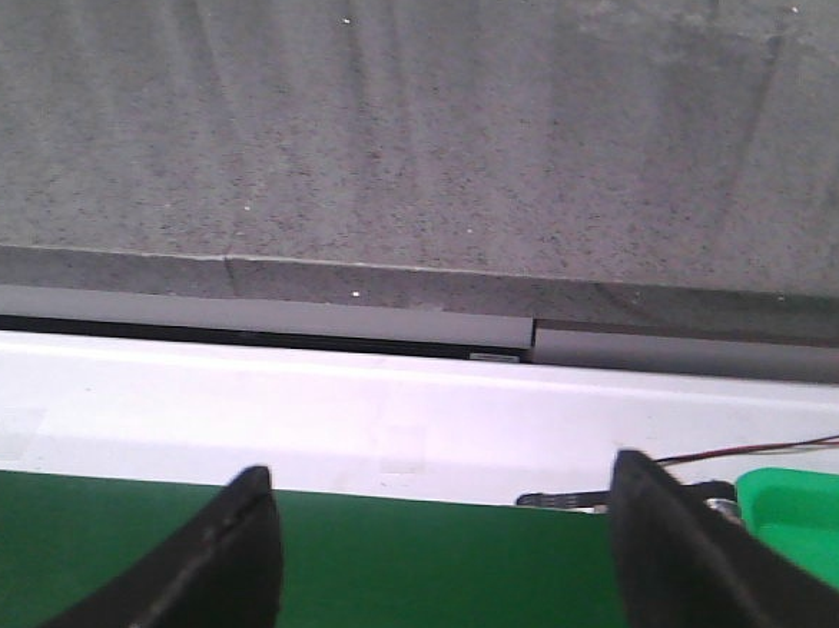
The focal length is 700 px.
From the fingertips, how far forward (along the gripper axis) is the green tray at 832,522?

27.2 cm from the fingertips.

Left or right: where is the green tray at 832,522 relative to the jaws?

right

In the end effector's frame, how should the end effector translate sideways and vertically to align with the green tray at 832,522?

Shift 24.0 cm right and 20.1 cm down.

